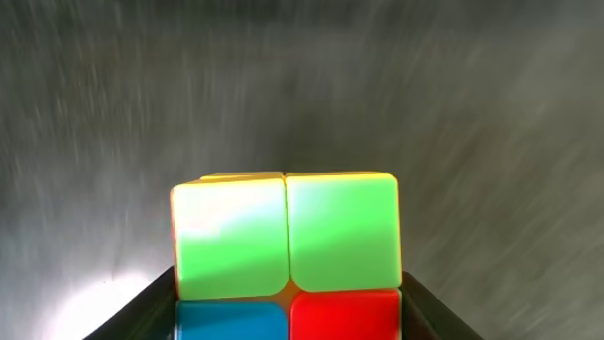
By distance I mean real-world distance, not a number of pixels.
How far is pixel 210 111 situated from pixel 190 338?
145 mm

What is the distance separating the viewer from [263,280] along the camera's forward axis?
79mm

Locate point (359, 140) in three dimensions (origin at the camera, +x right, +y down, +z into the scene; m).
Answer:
(0.033, -0.017, 0.212)

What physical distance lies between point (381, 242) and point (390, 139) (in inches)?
5.53

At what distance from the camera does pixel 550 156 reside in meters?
0.227

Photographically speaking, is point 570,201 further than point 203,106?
Yes

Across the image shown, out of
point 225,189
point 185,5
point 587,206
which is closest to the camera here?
point 225,189

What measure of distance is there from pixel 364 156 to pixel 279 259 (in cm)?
14.0

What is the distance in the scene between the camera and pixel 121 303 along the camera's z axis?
18.8 centimetres

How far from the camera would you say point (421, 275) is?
0.685 feet

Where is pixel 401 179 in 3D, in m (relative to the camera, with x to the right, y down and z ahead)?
(0.057, 0.005, 0.213)

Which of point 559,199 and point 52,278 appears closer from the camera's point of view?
point 52,278

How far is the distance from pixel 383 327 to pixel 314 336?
0.015 metres

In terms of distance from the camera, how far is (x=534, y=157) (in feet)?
0.740

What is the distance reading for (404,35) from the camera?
222 mm

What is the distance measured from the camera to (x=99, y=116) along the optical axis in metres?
0.194

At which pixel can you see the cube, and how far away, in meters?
(282,261), 0.080 meters

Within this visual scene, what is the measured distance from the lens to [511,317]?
0.698ft
